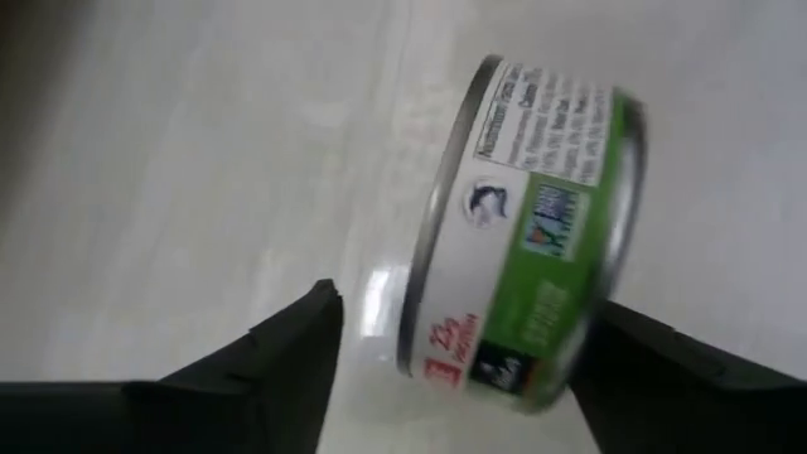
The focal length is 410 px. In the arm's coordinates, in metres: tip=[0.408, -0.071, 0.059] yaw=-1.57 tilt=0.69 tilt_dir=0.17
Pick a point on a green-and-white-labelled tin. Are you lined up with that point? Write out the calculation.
Green-and-white-labelled tin: at (530, 240)
Spot straight below the gripper: (445, 302)
Error right in the image ~ 0.017 m
Error up in the image ~ 0.003 m
Image right, in the arm's axes = (cos(yaw), sin(yaw)) = (cos(-1.57), sin(-1.57)) = (0.001, -1.000)
Image up, in the arm's axes = (-sin(yaw), cos(yaw)) = (1.000, 0.001)
Move = error right * image right + error up * image up = 0.017 * (0.001, -1.000) + 0.003 * (1.000, 0.001) = (0.003, -0.017) m
Goal = tip + move = (0.408, -0.071) + (0.003, -0.017) = (0.411, -0.088) m
Distance to move = sqrt(0.003**2 + (-0.017)**2) = 0.017 m
Lined up (within 0.02 m)? 0.017 < 0.02, so yes
